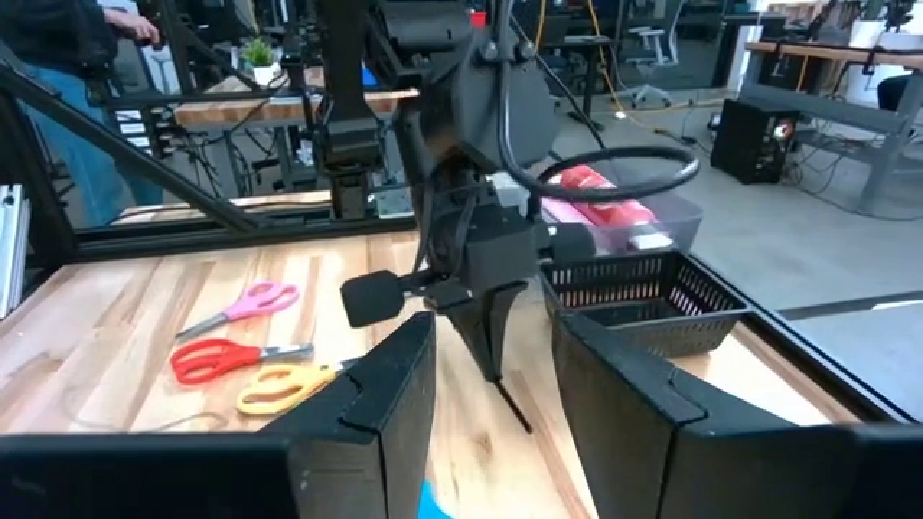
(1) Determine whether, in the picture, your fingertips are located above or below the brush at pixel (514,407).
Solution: Above
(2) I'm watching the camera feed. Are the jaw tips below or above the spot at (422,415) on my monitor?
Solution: Above
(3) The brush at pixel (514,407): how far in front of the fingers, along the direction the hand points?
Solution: Roughly 20.4 centimeters
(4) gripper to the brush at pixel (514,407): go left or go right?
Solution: Right
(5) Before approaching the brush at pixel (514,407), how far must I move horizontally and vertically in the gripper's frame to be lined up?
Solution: Right: 3.0 centimeters, down: 18.2 centimeters
